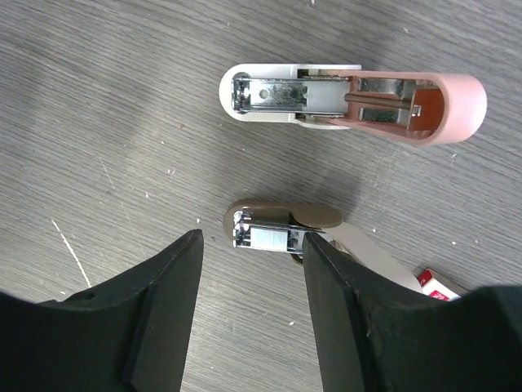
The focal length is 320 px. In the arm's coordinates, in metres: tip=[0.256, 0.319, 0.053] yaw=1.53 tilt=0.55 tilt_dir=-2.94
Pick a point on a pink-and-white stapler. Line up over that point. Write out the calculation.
Pink-and-white stapler: pixel (350, 94)
Where the gripper would land: (259, 216)
Offset right in the picture ≈ 0.040 m
Offset up in the picture ≈ 0.064 m
Picture right, in the arm's axes = (cos(yaw), sin(yaw)) = (cos(1.53), sin(1.53)) = (0.041, 0.999)
Picture up, in the arm's axes = (-sin(yaw), cos(yaw)) = (-0.999, 0.041)
Move = offset right × picture right + offset up × picture up = 0.040 × (0.041, 0.999) + 0.064 × (-0.999, 0.041) = (-0.062, 0.043) m
Goal = tip + move = (0.256, 0.319) + (-0.062, 0.043) = (0.194, 0.362) m
Length of the move = √((-0.062)² + 0.043²) = 0.075 m
Already lined up (within 0.02 m)? 0.075 ≥ 0.02, so no
